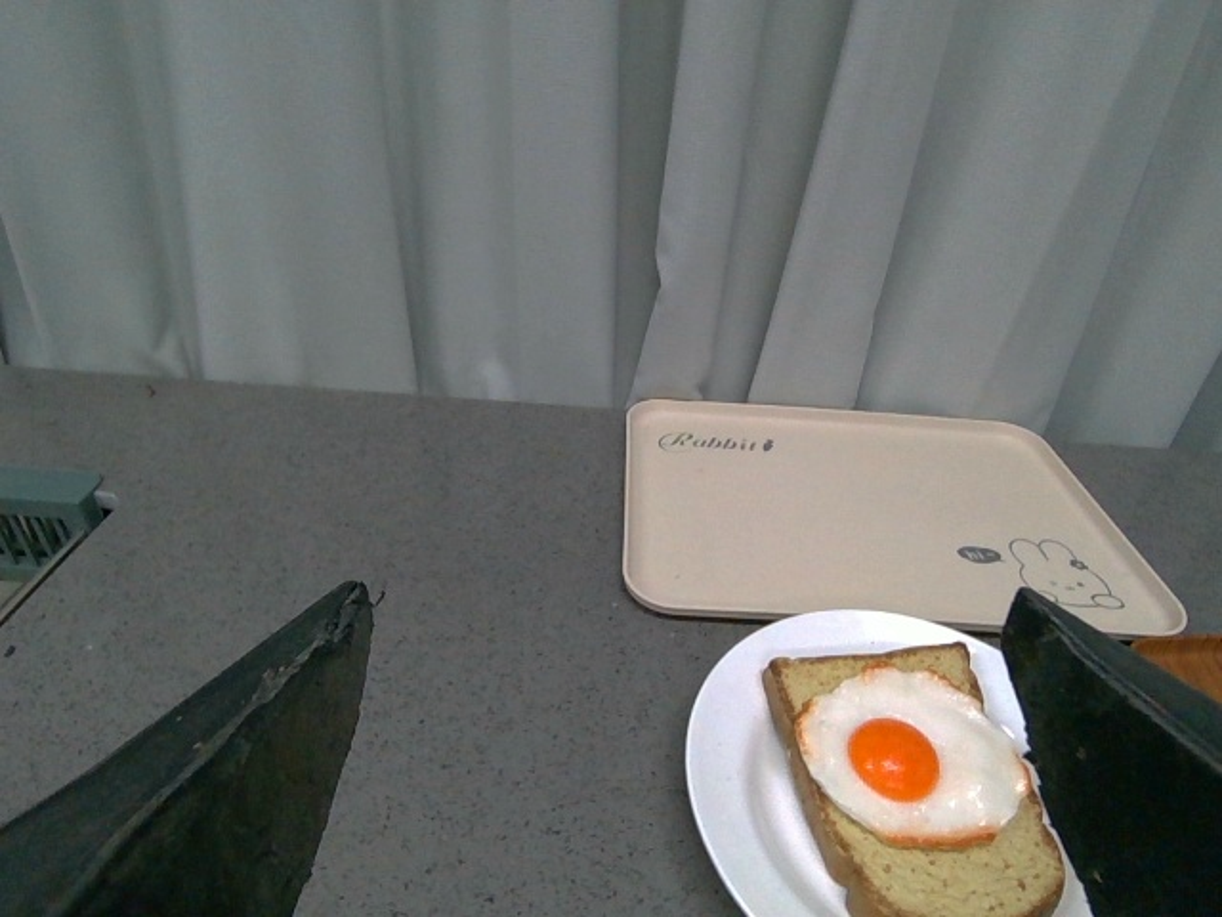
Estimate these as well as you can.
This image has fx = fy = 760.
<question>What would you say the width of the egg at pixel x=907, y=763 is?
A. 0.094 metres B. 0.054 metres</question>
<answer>A</answer>
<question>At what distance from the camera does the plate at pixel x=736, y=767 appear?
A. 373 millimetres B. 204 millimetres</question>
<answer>A</answer>
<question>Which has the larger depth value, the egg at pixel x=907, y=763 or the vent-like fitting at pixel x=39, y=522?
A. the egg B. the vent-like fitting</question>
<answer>B</answer>
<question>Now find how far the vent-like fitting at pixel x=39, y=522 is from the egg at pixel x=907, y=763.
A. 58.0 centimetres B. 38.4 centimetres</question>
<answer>A</answer>
